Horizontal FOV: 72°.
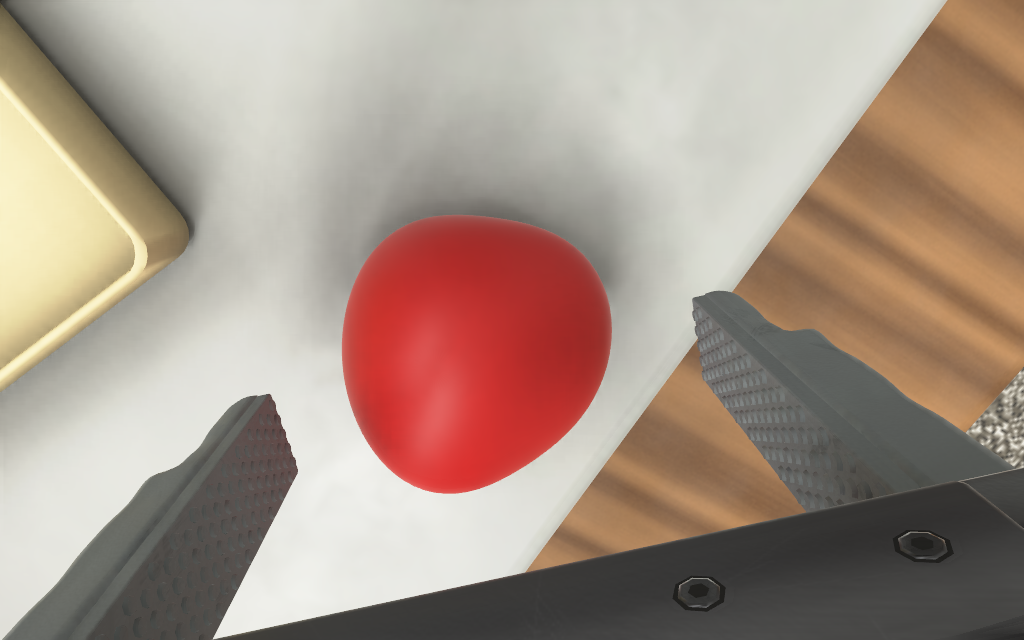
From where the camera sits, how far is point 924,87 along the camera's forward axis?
1.232 ft

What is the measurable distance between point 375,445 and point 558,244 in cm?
7.3

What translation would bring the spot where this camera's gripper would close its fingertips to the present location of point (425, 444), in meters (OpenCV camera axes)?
(-0.016, 0.013, -0.010)

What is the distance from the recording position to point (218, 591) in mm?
135

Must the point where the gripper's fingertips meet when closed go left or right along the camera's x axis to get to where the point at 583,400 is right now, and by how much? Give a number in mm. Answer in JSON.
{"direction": "right", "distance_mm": 26}

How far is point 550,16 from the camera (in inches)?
8.49

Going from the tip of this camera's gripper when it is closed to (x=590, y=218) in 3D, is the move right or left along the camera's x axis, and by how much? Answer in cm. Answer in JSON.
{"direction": "right", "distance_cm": 3.2}

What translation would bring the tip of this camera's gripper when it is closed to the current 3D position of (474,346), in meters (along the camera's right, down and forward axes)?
(-0.003, -0.011, -0.017)

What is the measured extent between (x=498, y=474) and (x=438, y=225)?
69 millimetres

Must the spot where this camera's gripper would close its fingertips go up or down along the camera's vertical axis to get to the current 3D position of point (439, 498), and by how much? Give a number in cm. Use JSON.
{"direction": "down", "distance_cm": 5.0}

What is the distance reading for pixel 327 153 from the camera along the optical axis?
226 mm

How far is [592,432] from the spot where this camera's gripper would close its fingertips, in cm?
8.5

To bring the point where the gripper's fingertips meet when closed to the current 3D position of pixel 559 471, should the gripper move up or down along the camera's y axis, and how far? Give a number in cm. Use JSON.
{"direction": "down", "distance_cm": 3.9}

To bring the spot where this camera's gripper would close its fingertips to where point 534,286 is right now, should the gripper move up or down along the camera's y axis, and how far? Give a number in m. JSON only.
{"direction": "up", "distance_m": 0.026}

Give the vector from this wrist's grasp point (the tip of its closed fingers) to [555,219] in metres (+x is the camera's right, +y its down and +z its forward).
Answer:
(0.020, -0.051, 0.050)

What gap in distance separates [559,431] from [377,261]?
0.068 meters

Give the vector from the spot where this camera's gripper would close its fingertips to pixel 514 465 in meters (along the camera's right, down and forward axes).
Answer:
(0.007, 0.022, 0.006)

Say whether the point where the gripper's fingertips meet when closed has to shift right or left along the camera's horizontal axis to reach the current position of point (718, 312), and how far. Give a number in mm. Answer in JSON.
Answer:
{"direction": "right", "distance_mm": 54}

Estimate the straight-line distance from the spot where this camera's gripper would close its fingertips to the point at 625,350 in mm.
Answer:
80

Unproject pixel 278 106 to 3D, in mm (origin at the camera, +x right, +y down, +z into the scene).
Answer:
(-73, -67, 221)
